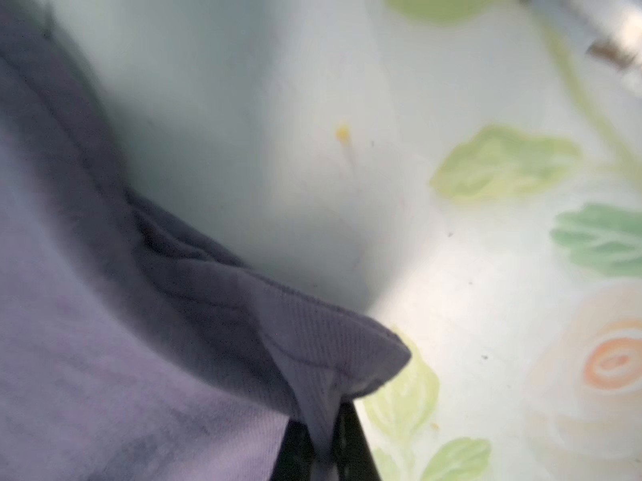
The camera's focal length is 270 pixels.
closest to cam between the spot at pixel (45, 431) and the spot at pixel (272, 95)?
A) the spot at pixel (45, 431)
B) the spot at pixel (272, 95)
B
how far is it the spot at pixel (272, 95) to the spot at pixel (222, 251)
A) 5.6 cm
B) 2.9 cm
A
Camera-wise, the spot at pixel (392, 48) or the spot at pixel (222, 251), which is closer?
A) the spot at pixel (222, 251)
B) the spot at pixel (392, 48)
B
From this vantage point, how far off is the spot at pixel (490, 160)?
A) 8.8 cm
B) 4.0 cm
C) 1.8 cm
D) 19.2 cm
A
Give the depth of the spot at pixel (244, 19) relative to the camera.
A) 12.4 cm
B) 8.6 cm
B
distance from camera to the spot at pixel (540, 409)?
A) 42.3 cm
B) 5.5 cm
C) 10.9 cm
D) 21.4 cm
C
